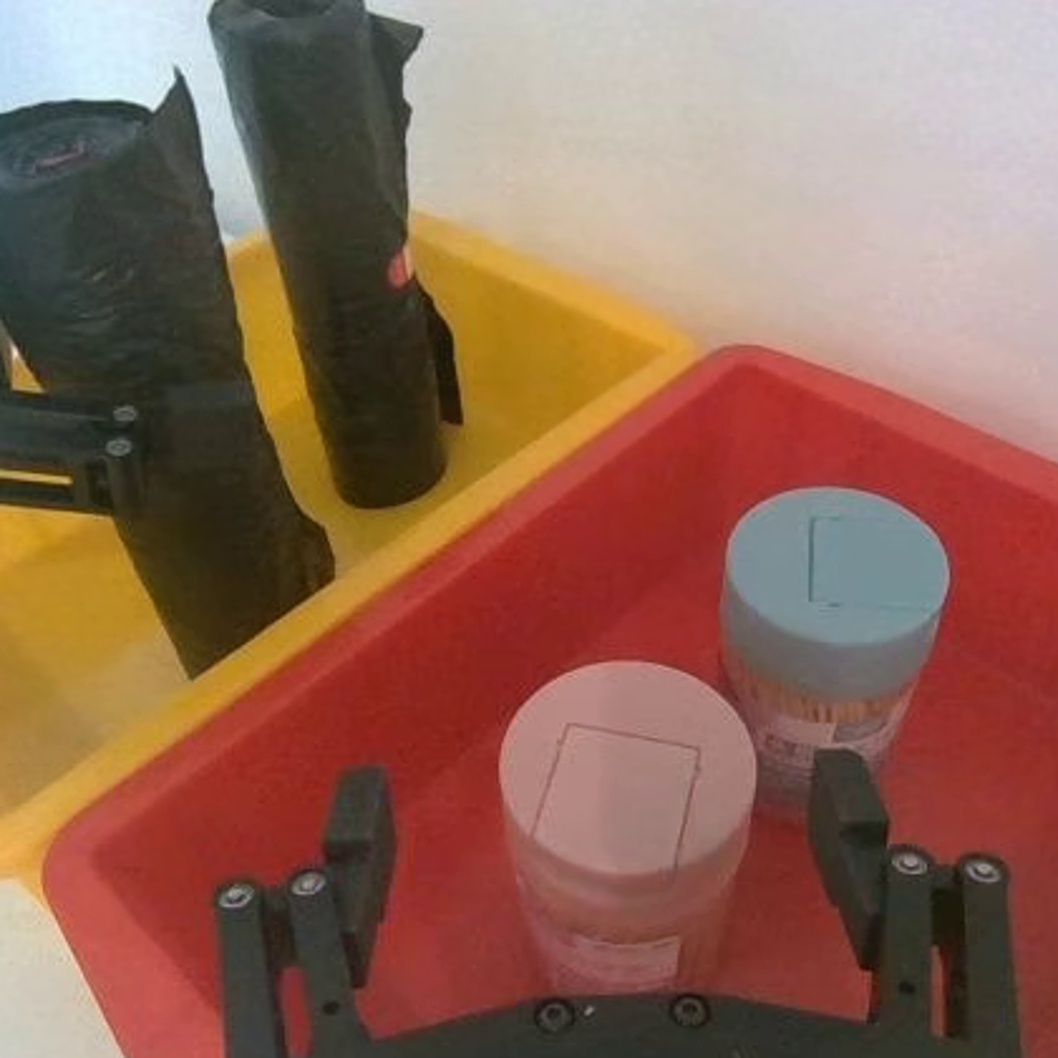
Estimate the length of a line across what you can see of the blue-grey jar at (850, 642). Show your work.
True size ≈ 4.6 cm
Edges: (721, 642), (933, 642)
Size in pixels = 933 − 721 = 212 px
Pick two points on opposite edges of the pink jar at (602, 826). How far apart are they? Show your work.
True size ≈ 4.5 cm
Edges: (505, 826), (749, 826)
Size in pixels = 749 − 505 = 244 px
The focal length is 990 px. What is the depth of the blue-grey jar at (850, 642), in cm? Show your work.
Distance from the camera = focal length × true size ÷ size in pixels = 990 × 4.6 ÷ 212 = 21.5 cm
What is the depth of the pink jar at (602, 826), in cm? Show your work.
Distance from the camera = focal length × true size ÷ size in pixels = 990 × 4.5 ÷ 244 = 18.3 cm
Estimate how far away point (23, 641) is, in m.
0.33
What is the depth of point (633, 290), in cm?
37.4
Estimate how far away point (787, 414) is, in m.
0.30
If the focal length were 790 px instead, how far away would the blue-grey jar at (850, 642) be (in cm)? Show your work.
Distance from the camera = focal length × true size ÷ size in pixels = 790 × 4.6 ÷ 212 = 17.1 cm
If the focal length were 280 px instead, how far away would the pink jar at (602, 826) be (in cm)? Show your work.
Distance from the camera = focal length × true size ÷ size in pixels = 280 × 4.5 ÷ 244 = 5.2 cm
